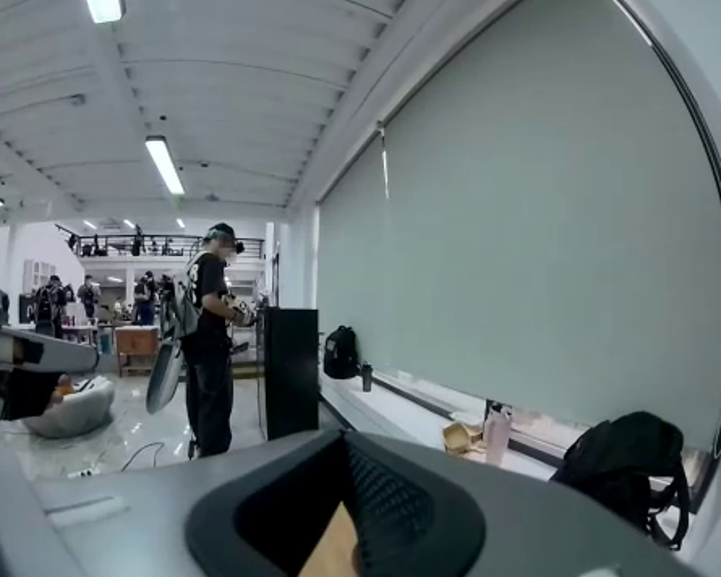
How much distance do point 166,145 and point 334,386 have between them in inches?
106.42

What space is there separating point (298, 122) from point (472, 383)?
8.580 ft

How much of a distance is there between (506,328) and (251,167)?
3.202m

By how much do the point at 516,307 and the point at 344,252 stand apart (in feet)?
5.904

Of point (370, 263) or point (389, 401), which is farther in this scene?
point (370, 263)

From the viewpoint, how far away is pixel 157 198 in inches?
124.38

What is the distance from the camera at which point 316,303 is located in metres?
3.249

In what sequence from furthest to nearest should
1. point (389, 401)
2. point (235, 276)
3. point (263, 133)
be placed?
point (235, 276) → point (263, 133) → point (389, 401)

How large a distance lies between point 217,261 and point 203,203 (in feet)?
9.646

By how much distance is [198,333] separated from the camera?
3.806 ft

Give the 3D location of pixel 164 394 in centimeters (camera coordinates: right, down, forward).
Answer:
(-104.8, 54.6, 100.7)

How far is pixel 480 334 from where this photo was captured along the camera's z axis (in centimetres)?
104.7

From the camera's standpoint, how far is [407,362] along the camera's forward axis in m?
1.510

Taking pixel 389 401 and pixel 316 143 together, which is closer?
pixel 389 401

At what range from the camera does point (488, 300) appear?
3.347 ft

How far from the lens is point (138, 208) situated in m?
3.048

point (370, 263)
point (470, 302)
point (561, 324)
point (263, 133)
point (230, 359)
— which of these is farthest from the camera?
point (263, 133)

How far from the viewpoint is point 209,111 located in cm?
177.8

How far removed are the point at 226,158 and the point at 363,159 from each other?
1681 millimetres

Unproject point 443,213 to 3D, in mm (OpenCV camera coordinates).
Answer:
(445, -411, 1285)

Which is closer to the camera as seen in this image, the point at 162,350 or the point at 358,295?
the point at 162,350

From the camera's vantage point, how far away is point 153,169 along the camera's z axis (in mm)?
2438

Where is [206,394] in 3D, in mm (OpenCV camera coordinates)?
(-875, 589, 1160)
